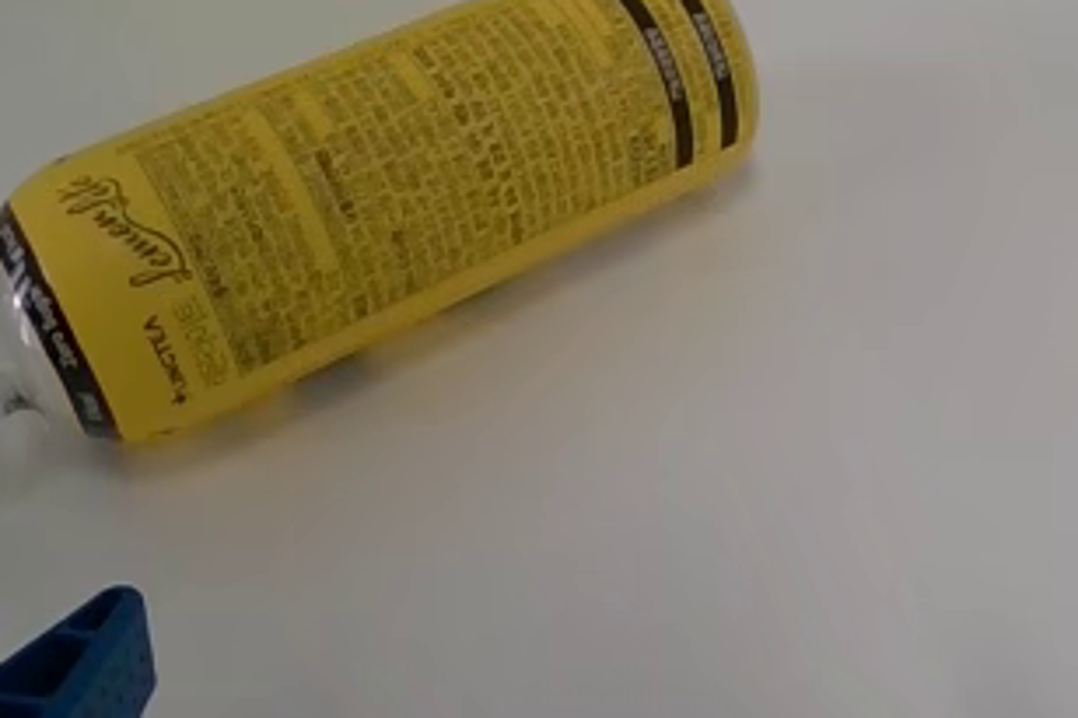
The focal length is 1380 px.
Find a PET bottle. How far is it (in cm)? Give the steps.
Location: (348, 197)
Edge pixels: (231, 92), (344, 363)
Size in the image = √((344 − 231)² + (363 − 92)²) = 294 px
Physical size ≈ 6.3 cm
Distance = focal length × physical size / size in the image = 1380 × 6.3 / 294 = 29.6 cm
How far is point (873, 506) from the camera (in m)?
0.28
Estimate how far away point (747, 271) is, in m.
0.34
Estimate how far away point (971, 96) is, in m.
0.39
